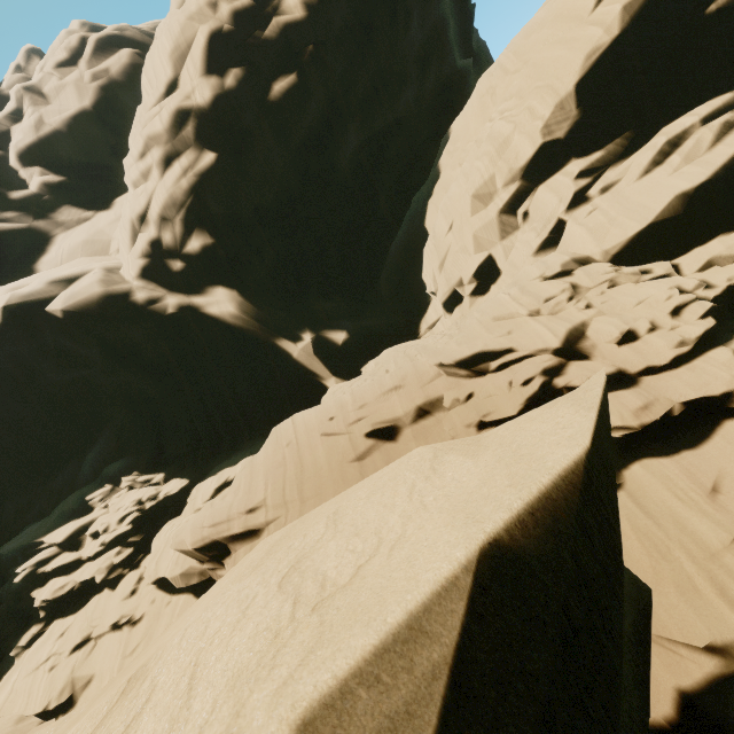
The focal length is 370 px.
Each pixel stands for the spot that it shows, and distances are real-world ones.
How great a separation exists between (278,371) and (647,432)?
1712 cm

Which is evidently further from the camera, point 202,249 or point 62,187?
point 62,187

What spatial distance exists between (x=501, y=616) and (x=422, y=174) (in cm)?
3089

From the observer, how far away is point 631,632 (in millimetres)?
1541

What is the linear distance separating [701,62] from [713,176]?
187 inches

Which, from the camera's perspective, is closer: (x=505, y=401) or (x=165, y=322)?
(x=505, y=401)

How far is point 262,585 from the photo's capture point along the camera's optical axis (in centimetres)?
123

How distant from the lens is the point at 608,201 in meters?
12.2

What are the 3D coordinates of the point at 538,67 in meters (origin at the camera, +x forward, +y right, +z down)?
(13.59, 6.35, -11.11)

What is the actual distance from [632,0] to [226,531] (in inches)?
878

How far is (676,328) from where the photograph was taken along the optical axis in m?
9.09

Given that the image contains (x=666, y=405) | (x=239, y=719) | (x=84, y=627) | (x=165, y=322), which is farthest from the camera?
(x=165, y=322)

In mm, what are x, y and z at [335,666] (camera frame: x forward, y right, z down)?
(708, -61, 579)

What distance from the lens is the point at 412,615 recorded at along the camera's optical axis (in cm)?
79

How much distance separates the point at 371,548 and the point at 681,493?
883cm

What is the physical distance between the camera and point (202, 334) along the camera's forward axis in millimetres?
22281

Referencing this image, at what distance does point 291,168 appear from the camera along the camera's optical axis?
2498 cm

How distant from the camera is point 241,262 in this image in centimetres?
2347

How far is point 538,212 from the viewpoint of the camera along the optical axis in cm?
1363

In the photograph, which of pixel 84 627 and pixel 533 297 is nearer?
pixel 533 297

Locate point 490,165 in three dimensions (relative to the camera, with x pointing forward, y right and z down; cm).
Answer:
(1436, 482, -788)

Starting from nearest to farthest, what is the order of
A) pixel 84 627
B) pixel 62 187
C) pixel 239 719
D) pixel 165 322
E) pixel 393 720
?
pixel 393 720 → pixel 239 719 → pixel 84 627 → pixel 165 322 → pixel 62 187

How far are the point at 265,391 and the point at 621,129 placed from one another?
63.5ft
